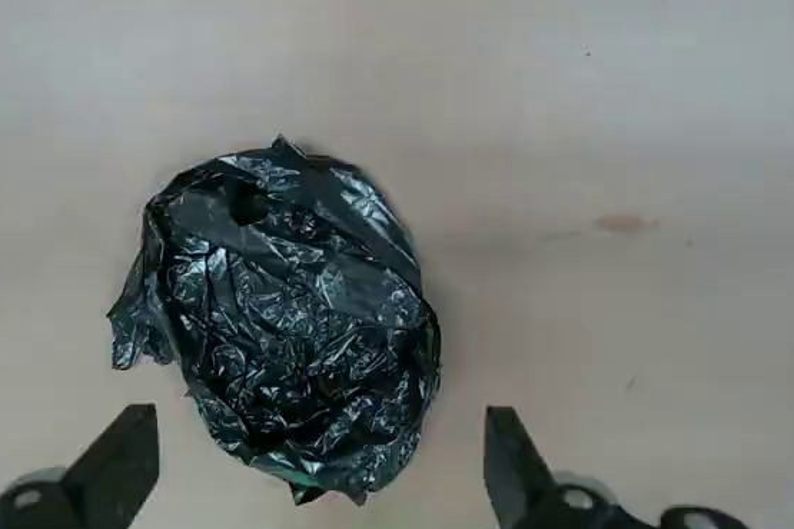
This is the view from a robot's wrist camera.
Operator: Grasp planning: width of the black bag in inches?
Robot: 14.6 inches
